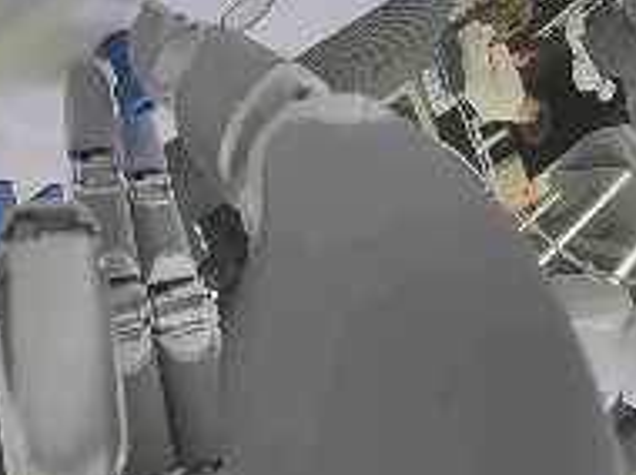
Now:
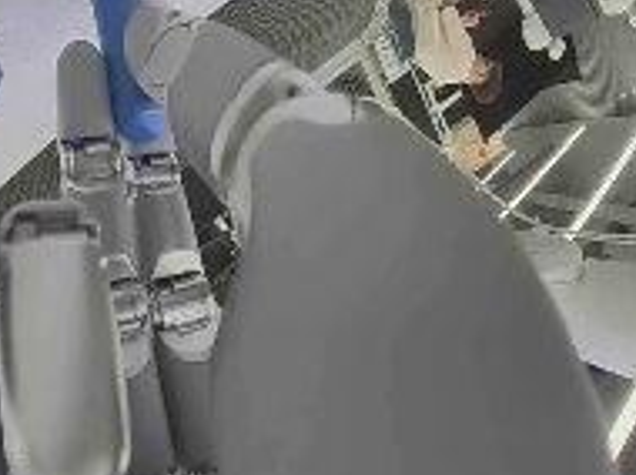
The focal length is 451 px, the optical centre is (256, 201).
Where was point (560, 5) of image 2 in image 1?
[611, 46]
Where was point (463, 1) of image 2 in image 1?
[514, 39]
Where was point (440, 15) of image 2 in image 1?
[490, 51]
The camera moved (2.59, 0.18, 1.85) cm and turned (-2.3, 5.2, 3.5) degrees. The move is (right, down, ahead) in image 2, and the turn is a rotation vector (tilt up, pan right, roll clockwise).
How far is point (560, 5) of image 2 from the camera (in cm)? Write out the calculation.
Match in image 1: (611, 46)
Lens distortion: too large to triangulate
Estimated depth ≈ 206.1 cm
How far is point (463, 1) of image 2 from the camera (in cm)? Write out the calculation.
Match in image 1: (514, 39)
Lens distortion: too large to triangulate
Estimated depth ≈ 206.1 cm
